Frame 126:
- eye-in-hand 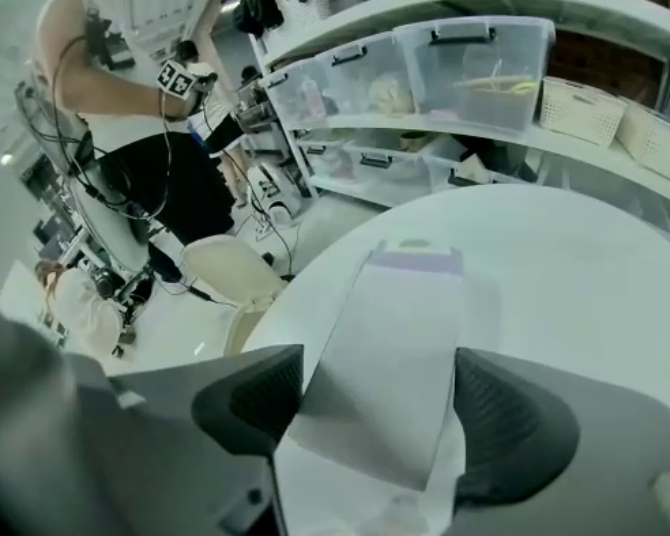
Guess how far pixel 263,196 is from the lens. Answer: around 1.315 metres
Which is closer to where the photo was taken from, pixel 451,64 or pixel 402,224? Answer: pixel 402,224
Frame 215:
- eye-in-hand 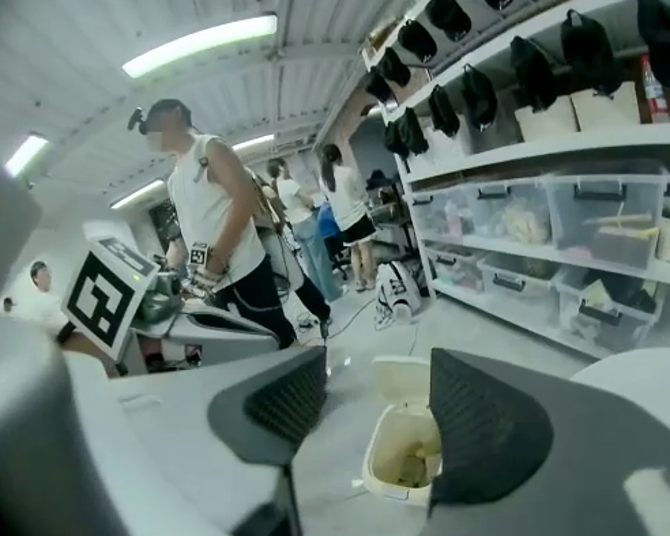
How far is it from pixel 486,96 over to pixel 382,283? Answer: around 1.307 metres
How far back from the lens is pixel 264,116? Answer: around 3.111 metres
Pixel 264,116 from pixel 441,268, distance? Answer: around 3.838 metres
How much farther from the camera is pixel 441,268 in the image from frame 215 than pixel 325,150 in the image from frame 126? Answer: 0.286 metres
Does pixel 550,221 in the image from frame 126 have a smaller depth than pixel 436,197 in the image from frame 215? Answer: yes
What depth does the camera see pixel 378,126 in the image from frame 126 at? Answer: around 0.703 metres
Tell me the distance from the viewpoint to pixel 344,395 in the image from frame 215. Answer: around 1.112 metres
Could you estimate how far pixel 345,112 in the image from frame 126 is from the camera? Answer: around 0.784 metres
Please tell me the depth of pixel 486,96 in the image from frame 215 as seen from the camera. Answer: around 0.466 metres
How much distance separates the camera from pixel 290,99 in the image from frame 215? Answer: around 2.788 metres
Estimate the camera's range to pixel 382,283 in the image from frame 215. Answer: around 1.517 metres
